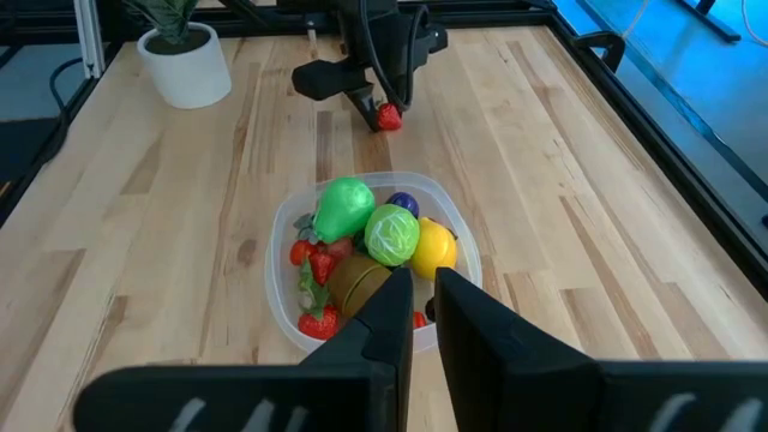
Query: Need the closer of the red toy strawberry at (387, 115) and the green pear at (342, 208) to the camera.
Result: the green pear
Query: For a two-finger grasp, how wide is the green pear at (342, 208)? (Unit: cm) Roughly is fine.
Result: about 5 centimeters
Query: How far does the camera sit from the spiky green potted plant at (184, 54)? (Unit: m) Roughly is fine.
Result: about 0.50 meters
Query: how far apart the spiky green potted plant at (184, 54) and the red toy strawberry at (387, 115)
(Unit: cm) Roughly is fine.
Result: about 28 centimeters
